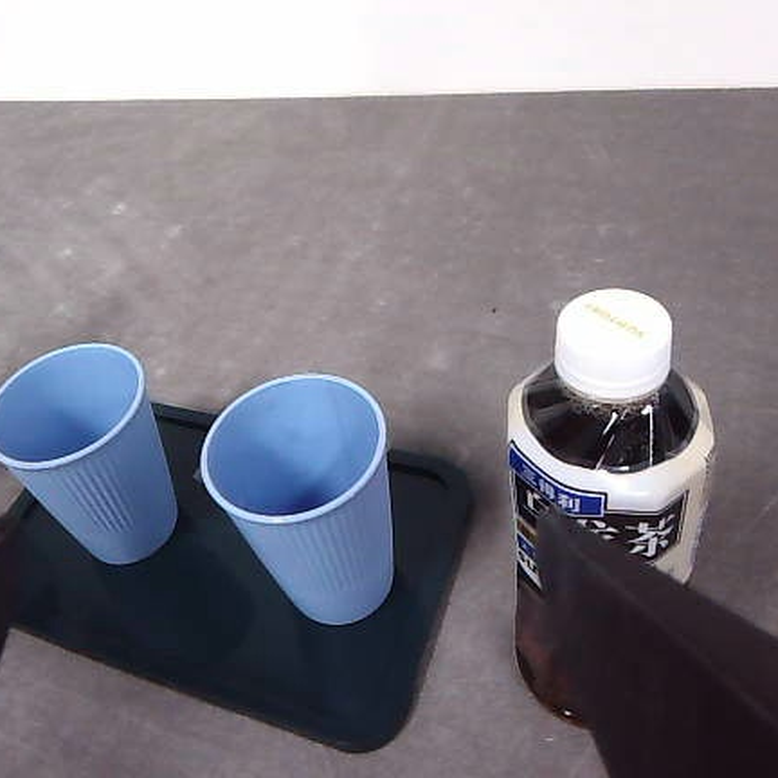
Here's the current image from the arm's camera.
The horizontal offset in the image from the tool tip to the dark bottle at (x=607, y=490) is 9.5 centimetres to the right.
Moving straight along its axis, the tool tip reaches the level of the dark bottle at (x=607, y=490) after 10.1 centimetres.
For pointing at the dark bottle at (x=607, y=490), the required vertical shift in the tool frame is down.
